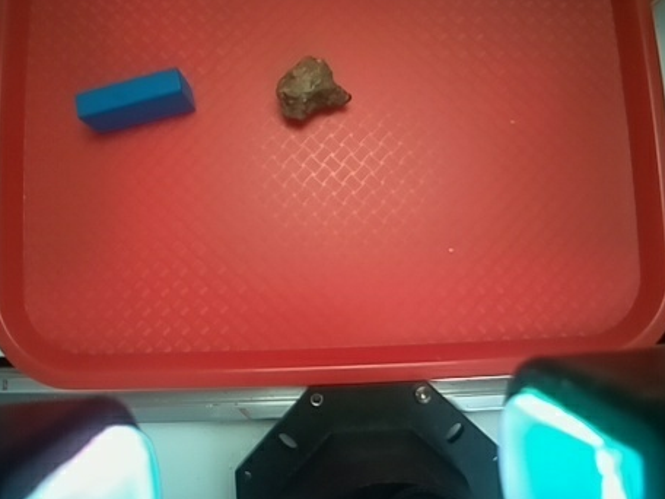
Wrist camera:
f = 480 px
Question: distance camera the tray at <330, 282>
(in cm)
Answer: 28 centimeters

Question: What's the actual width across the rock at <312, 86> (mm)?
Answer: 37 millimeters

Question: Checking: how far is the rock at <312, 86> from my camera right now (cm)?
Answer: 27 centimeters

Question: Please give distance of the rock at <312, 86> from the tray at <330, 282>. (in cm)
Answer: 11 centimeters

